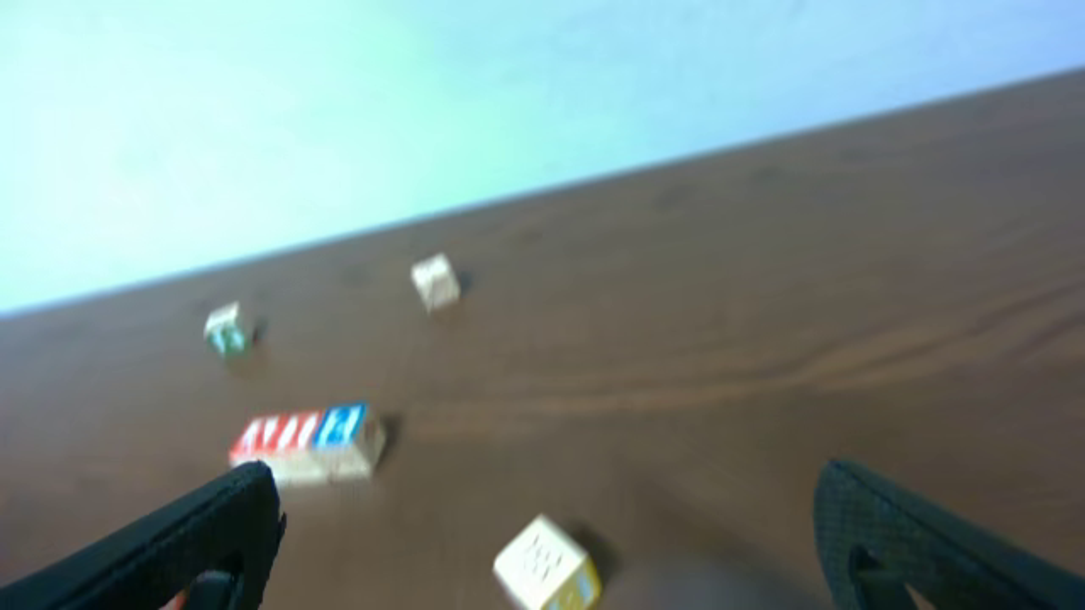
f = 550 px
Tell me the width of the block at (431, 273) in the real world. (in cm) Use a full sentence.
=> To grasp the block at (431, 273), the gripper must open about 3.4cm.
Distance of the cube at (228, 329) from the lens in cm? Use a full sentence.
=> The distance from the camera to the cube at (228, 329) comes out to 49.8cm.
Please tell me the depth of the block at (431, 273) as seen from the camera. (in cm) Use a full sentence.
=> By my estimate, the block at (431, 273) is 45.8cm from the camera.
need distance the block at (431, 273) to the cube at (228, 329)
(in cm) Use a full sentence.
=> A straight line from the block at (431, 273) to the cube at (228, 329) would be 20.3cm long.
